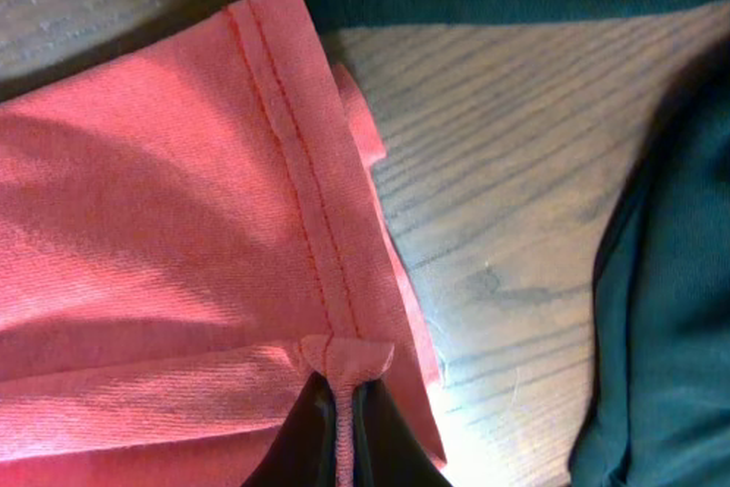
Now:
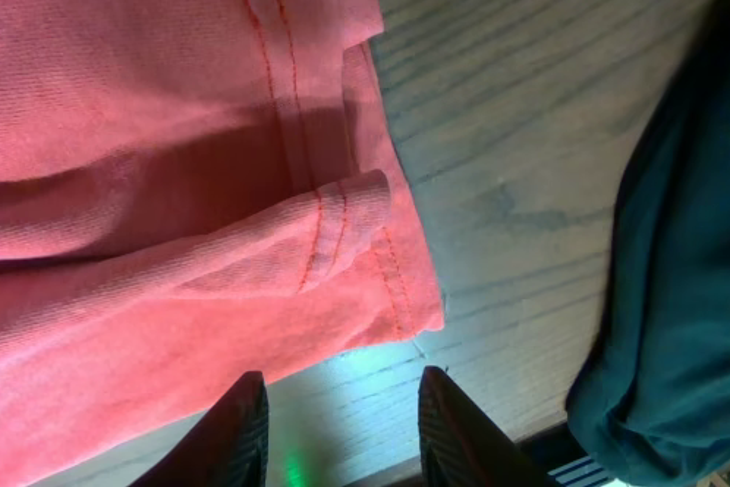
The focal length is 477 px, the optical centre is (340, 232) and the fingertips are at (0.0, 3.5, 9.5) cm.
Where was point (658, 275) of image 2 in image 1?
[635, 345]
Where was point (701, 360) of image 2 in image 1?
[686, 422]
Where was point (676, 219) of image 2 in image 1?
[643, 295]
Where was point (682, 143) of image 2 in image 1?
[639, 232]
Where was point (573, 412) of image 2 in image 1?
[576, 474]
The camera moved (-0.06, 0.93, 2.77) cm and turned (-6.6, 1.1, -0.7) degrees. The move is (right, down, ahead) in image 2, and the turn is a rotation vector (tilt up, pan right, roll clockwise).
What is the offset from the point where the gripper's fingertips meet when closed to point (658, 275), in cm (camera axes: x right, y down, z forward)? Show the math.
Same point in image 1: (635, 345)
Lens distortion: small
With the camera's turn undone = (635, 345) rotated by (6.6, -1.1, 0.7) degrees = (616, 291)
Shift in x = 616 - 658 = -42 px
Pixels from centre = 616 - 340 = 276 px
Depth = (focal length * move right - pixels from centre * move ahead) / shift = (477 * (-0.06) - 276 * 2.77) / (-42) = (-28.62 - 764.52) / (-42) = -793.14 / (-42) = 18.9 cm
Right of the camera: about 12.8 cm
Down from the camera: about 1.7 cm
Offset = (right, down, depth) - fingertips = (12.8, 1.7, 18.9) - (0.0, 3.5, 9.5) = (12.8, -1.8, 9.4) cm
Between the fingers? no
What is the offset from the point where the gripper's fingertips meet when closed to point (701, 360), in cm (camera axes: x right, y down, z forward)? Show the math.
Same point in image 1: (686, 422)
Lens distortion: small
With the camera's turn undone = (686, 422) rotated by (6.6, -1.1, 0.7) degrees = (658, 363)
Shift in x = 658 - 701 = -43 px
Pixels from centre = 658 - 340 = 318 px
Depth = (focal length * move right - pixels from centre * move ahead) / shift = (477 * (-0.06) - 318 * 2.77) / (-43) = (-28.62 - 880.86) / (-43) = -909.48 / (-43) = 21.2 cm
Right of the camera: about 16.3 cm
Down from the camera: about 5.7 cm
Offset = (right, down, depth) - fingertips = (16.3, 5.7, 21.2) - (0.0, 3.5, 9.5) = (16.3, 2.2, 11.7) cm
Between the fingers? no
